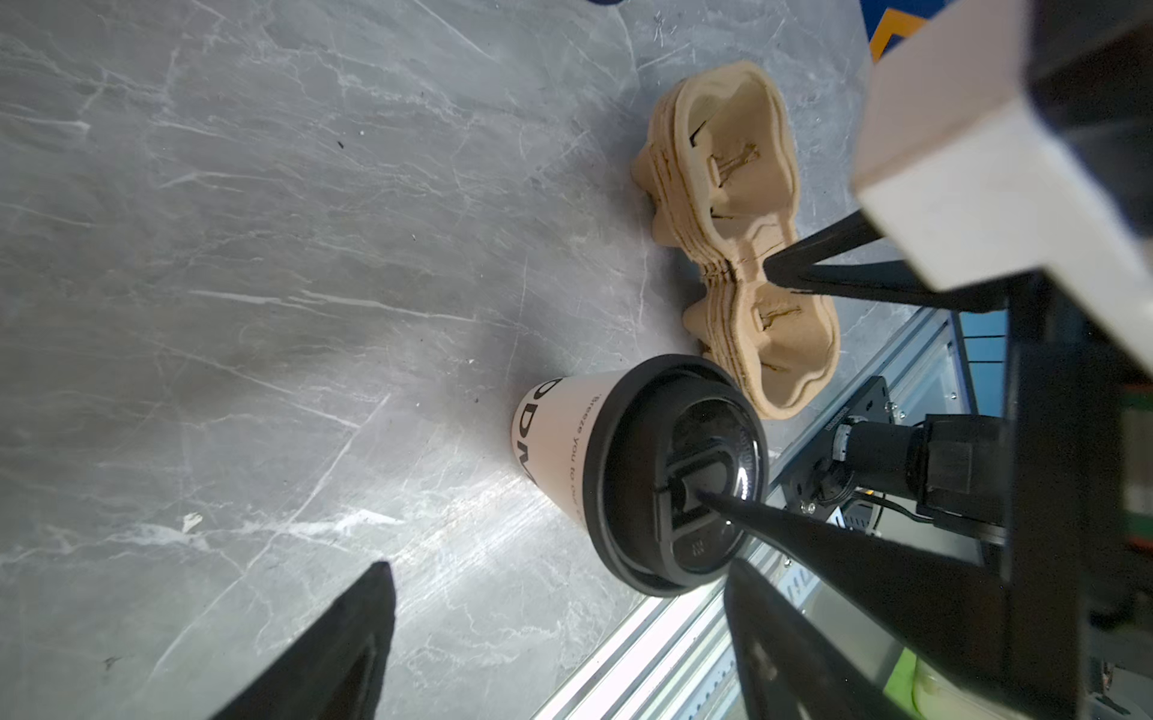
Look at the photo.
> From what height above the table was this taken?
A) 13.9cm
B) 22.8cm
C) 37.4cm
B) 22.8cm
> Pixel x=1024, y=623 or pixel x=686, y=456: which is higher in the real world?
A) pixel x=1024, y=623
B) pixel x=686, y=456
A) pixel x=1024, y=623
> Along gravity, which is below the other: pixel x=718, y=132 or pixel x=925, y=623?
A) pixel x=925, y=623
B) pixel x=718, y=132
B) pixel x=718, y=132
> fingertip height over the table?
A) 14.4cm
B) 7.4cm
A) 14.4cm
